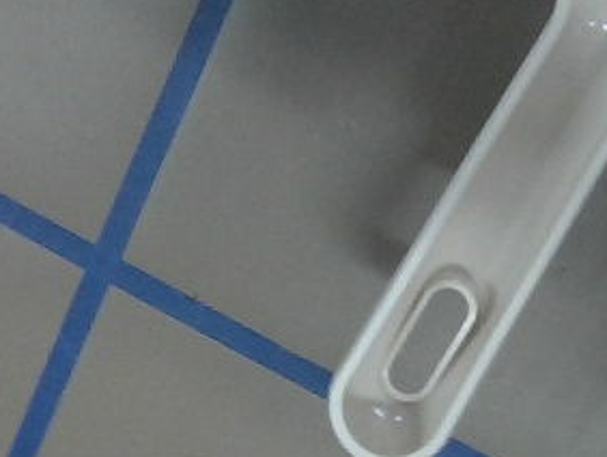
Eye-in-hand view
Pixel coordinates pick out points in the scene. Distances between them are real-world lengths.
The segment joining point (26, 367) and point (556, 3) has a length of 9 in.
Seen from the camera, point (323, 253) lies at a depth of 13 in.
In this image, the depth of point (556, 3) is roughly 12 in.
